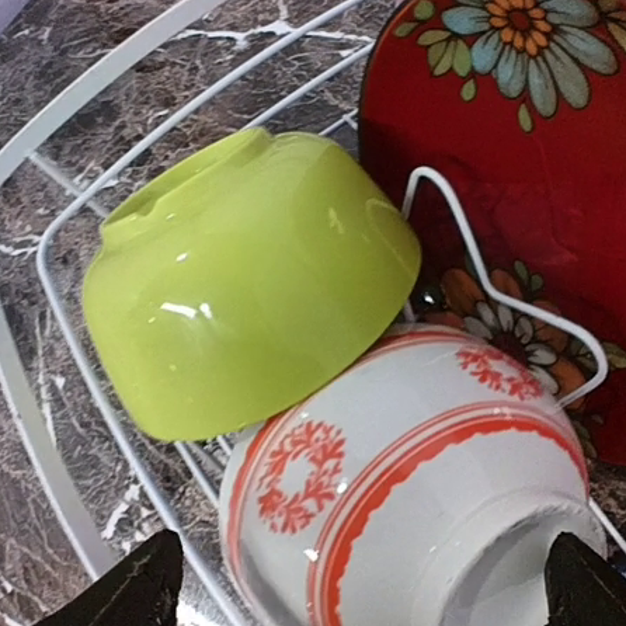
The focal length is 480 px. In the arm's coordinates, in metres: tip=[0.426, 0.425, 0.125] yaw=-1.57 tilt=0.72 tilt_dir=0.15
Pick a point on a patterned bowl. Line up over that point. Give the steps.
Patterned bowl: at (404, 503)
Where the gripper would land: (365, 565)
Gap right in the image ≈ 0.009 m
Gap up in the image ≈ 0.015 m
Image right, in the arm's axes = (cos(yaw), sin(yaw)) = (cos(-1.57), sin(-1.57)) = (0.001, -1.000)
Image up, in the arm's axes = (-sin(yaw), cos(yaw)) = (1.000, 0.001)
Move = gap right × image right + gap up × image up = 0.009 × (0.001, -1.000) + 0.015 × (1.000, 0.001) = (0.015, -0.009) m
New position = tip + move = (0.426, 0.425) + (0.015, -0.009) = (0.441, 0.416) m
Distance to move = √(0.015² + (-0.009)²) = 0.017 m
Already lined up (within 0.02 m)? 0.017 < 0.02, so yes
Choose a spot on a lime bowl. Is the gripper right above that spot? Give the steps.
Lime bowl: at (244, 299)
Where the gripper would land: (365, 565)
Gap right in the image ≈ -0.026 m
Gap up in the image ≈ 0.059 m
Image right, in the arm's axes = (cos(yaw), sin(yaw)) = (cos(-1.57), sin(-1.57)) = (0.001, -1.000)
Image up, in the arm's axes = (-sin(yaw), cos(yaw)) = (1.000, 0.001)
Move = gap right × image right + gap up × image up = -0.026 × (0.001, -1.000) + 0.059 × (1.000, 0.001) = (0.059, 0.026) m
New position = tip + move = (0.426, 0.425) + (0.059, 0.026) = (0.485, 0.451) m
Distance to move = √(0.059² + 0.026²) = 0.064 m
Lined up (within 0.02 m)? 0.064 ≥ 0.02, so no
